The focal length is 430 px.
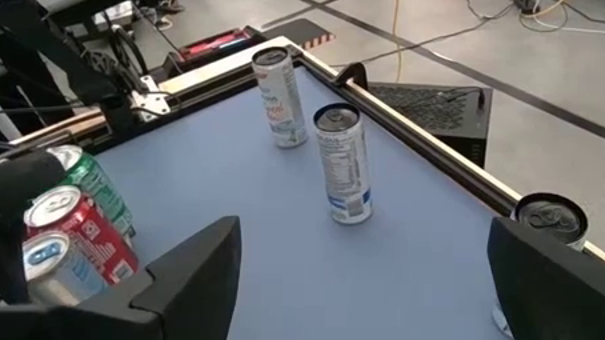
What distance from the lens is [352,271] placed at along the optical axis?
0.518 meters

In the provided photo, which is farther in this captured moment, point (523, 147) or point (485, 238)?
point (523, 147)

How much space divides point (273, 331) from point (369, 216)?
0.630 feet

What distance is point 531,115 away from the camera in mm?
1944

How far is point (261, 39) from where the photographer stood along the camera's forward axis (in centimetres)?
224.7

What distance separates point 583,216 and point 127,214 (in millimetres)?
508

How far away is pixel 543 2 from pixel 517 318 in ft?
10.829

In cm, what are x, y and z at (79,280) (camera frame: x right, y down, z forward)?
(-19.1, 9.5, 38.3)

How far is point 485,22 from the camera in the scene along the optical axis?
107.73 inches

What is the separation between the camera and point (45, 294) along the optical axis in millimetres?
365

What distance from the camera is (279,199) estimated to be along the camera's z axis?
0.635m

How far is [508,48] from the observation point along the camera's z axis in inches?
95.45

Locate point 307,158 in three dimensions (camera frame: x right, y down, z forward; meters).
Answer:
(0.009, -0.019, 0.694)

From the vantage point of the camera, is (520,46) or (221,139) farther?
(520,46)

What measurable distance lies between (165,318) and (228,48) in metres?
2.222

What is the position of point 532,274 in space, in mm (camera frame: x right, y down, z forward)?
(46, 21, 84)

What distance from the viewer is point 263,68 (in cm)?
62.5

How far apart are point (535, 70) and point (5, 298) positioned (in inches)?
96.98

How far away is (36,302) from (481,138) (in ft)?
3.231

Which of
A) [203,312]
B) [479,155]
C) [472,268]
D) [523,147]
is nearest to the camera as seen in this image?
[203,312]

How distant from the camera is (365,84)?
850mm

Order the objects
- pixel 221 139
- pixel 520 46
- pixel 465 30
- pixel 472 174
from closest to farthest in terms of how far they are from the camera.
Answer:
pixel 472 174
pixel 221 139
pixel 520 46
pixel 465 30

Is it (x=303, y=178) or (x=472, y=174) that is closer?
(x=472, y=174)
